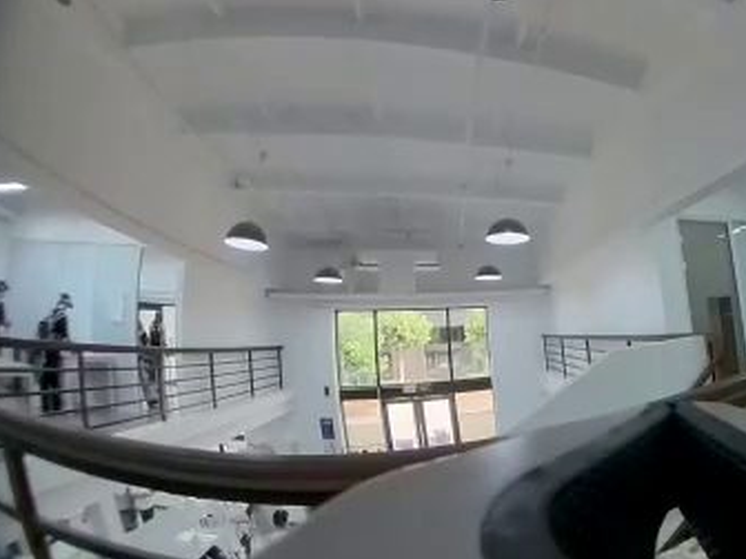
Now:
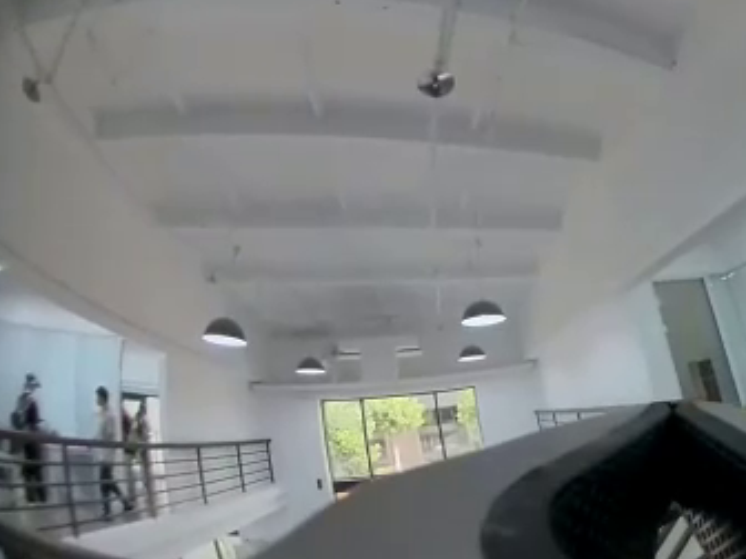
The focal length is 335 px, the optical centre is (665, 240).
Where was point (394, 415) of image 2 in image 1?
[402, 331]
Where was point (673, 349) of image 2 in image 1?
[691, 287]
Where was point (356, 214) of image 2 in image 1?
[389, 123]
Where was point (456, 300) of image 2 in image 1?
[479, 218]
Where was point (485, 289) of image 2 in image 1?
[509, 209]
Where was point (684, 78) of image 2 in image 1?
[744, 16]
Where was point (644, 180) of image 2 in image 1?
[688, 114]
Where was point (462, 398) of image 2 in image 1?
[473, 317]
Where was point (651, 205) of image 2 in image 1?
[692, 139]
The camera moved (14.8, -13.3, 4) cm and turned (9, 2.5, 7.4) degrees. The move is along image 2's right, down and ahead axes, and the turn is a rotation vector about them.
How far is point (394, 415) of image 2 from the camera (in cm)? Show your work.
Same point in image 1: (402, 331)
Lens distortion: too large to triangulate
Depth ≈ 496.9 cm
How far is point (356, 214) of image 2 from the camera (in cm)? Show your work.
Same point in image 1: (389, 123)
Lens distortion: too large to triangulate
Depth ≈ 327.6 cm
